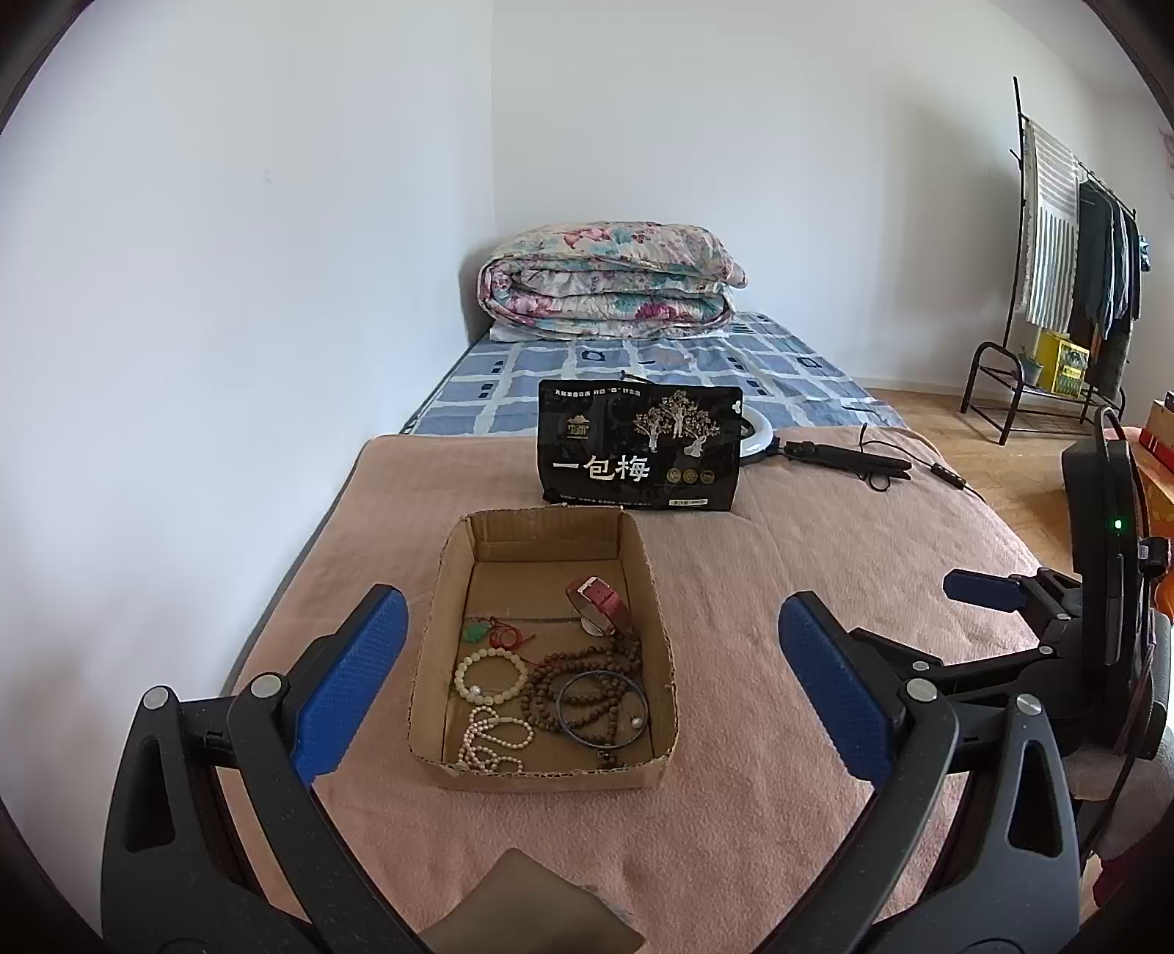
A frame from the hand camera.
Question: Hey, which is nearer the camera, the folded floral quilt at 608,282 or the black pouch at 638,456? Answer in JSON.
Answer: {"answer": "black pouch"}

Question: Work out how far the bed at 646,366 is from the camera's viewpoint. I need it in m. Answer in JSON.
Answer: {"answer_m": 1.026}

Question: Longest side of the black pouch at 638,456 — how long? I need it in m. Answer in JSON.
Answer: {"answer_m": 0.237}

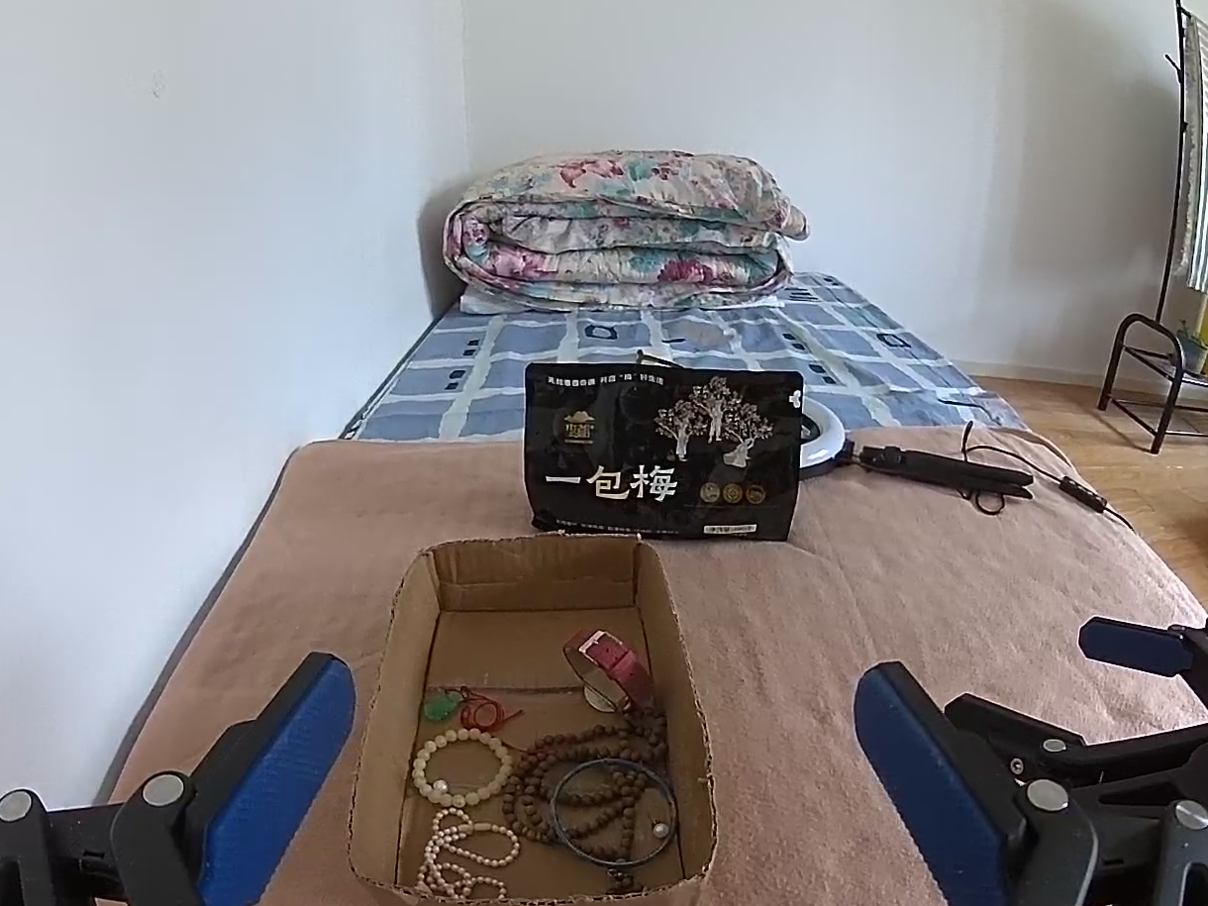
Question: Hey, which is nearer the camera, the red watch at 612,662 or the folded floral quilt at 622,227? Answer in JSON.
Answer: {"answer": "red watch"}

Question: Work out how far the black snack bag at 663,454 is from the camera's viewpoint. I need it in m. Answer in JSON.
Answer: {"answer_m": 0.517}

Question: Longest side of the black snack bag at 663,454 — how long? I need it in m. Answer in JSON.
Answer: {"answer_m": 0.237}

